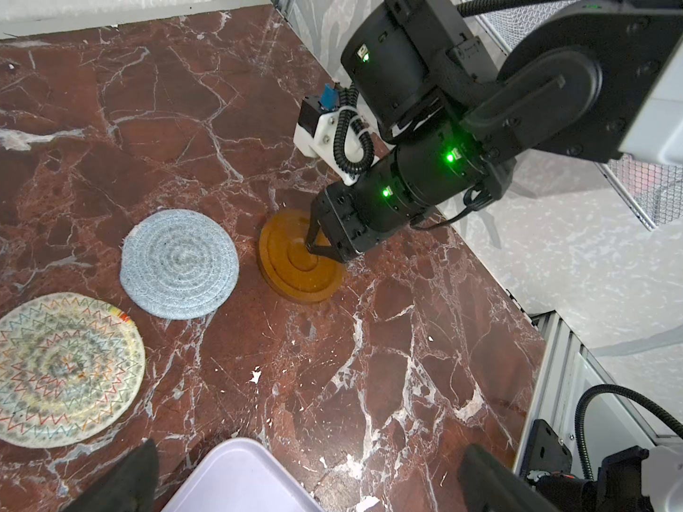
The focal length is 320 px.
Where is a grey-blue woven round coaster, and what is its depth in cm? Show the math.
Pixel: (179, 264)
Endpoints: (174, 319), (185, 209)
Apparent span = sqrt((185 - 174)^2 + (319 - 209)^2) = 111 px
Physical span ≈ 10.7 cm
Distance from the camera = focal length * physical span / apparent span = 320 * 10.7 / 111 = 30.8 cm
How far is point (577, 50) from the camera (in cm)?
14.6
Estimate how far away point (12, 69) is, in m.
0.303
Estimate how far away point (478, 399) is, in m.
0.421
